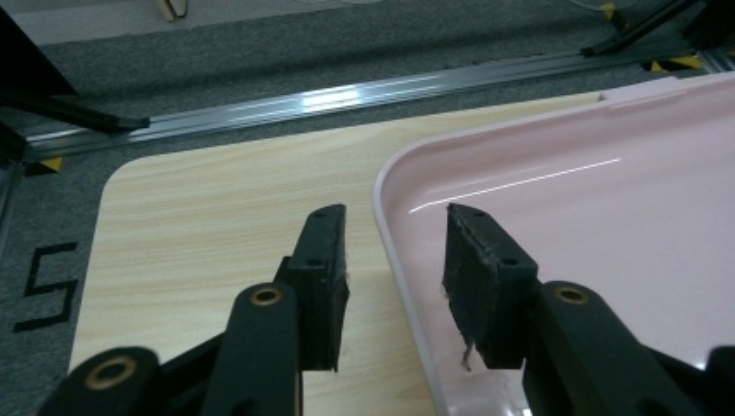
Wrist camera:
<question>From the camera, how far is point (713,394)? Reply in plain English.</question>
<answer>That's 5.5 centimetres.</answer>
<question>From this vantage point, how far off is point (156,84)? Reply in plain English.</question>
<answer>It's 118.0 centimetres away.</answer>
<question>Which is the closer of the two, point (503,273) or point (144,117)? Reply in plain English.</question>
<answer>Point (503,273) sits closer.</answer>
<question>Say how far point (713,394) is from point (283,44). Reply in plain English.</question>
<answer>Best guess: 136.1 centimetres.</answer>
<question>In three-dimensional space, how far apart are point (390,75) and point (75,158)? Reply in plain English.</question>
<answer>~94.2 centimetres</answer>
